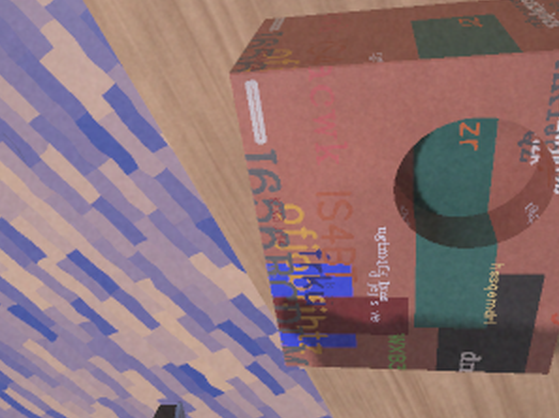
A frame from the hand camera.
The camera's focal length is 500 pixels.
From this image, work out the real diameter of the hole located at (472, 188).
41 millimetres.

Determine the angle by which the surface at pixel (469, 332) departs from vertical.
90°.

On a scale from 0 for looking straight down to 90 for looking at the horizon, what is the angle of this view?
36°.

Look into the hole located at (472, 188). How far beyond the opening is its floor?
16 millimetres.

